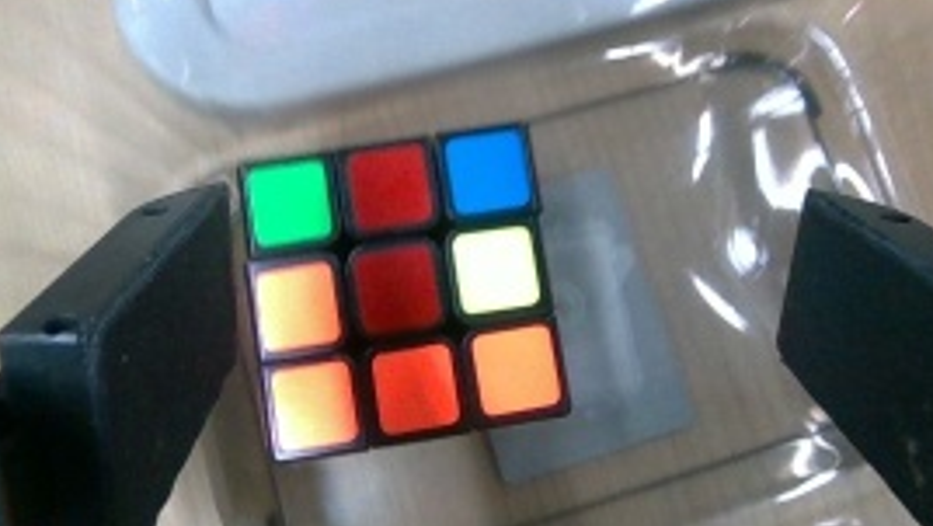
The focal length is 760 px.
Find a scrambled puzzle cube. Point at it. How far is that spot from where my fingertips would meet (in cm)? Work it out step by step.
Where the fingertips would meet: at (493, 242), depth ≈ 11.2 cm
Scrambled puzzle cube: at (395, 276), depth ≈ 14.5 cm
Ahead = object depth − fingertip depth = 14.5 − 11.2 = 3.3 cm
Right of the fingertips ≈ -1.6 cm
Down from the fingertips ≈ 0.9 cm
Distance = √(ahead² + right² + down²) = √(3.3² + (-1.6)² + 0.9²) = 3.8 cm
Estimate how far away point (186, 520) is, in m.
0.190
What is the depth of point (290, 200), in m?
0.146
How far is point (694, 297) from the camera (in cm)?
20.2
